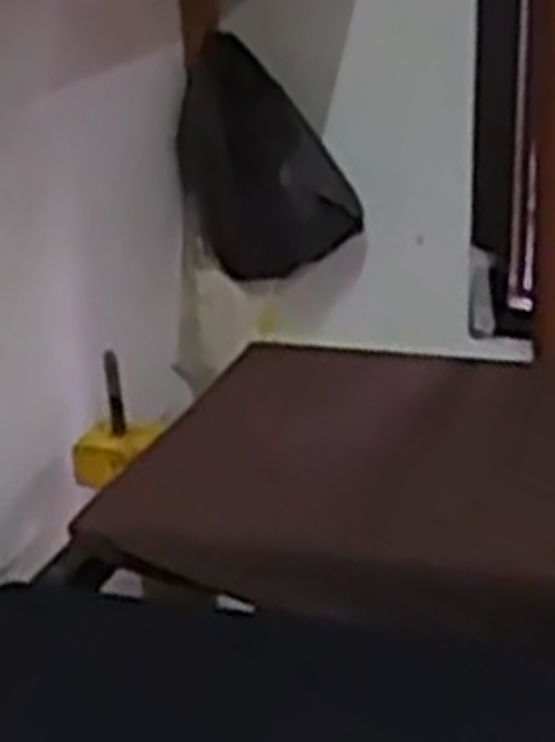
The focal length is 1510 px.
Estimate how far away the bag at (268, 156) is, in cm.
155.2
